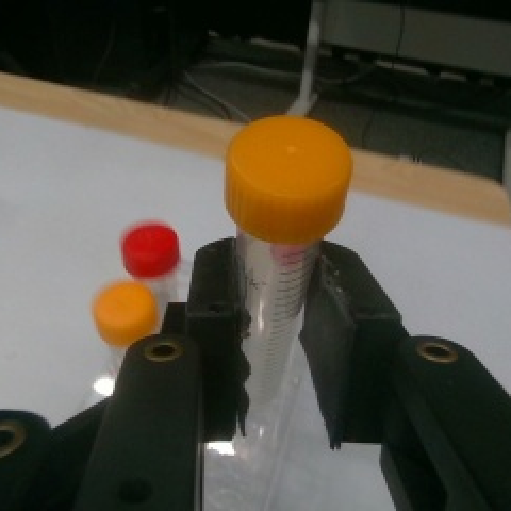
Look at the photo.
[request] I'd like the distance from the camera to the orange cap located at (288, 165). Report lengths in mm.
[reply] about 61 mm
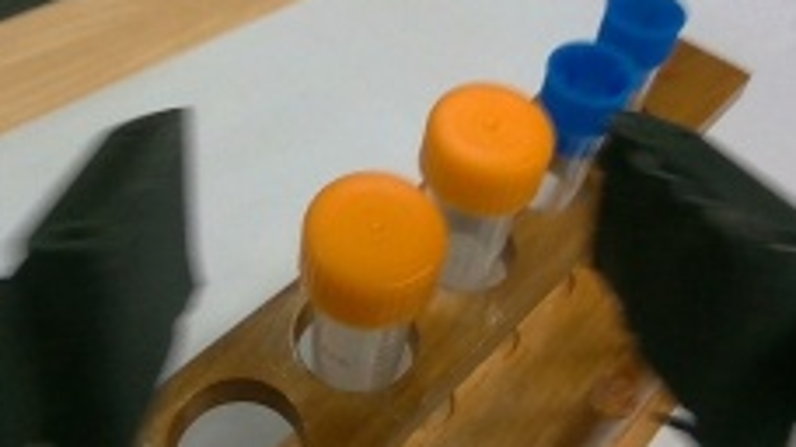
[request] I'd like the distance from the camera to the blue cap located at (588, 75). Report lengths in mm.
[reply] about 144 mm
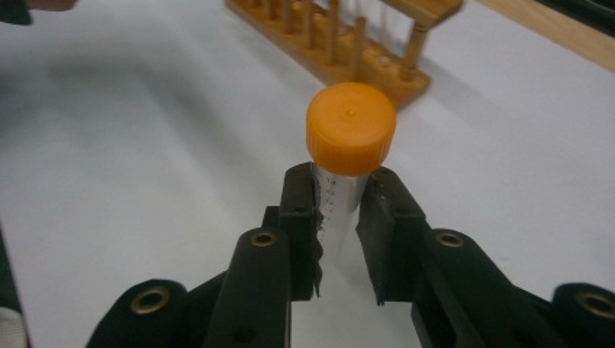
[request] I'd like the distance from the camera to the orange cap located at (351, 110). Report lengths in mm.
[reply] about 58 mm
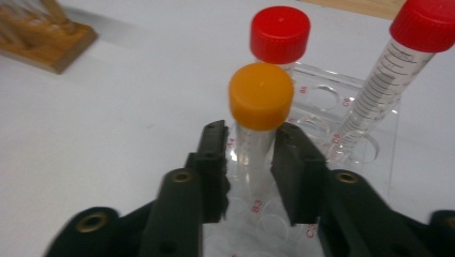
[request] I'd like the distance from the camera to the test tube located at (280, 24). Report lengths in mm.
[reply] about 79 mm
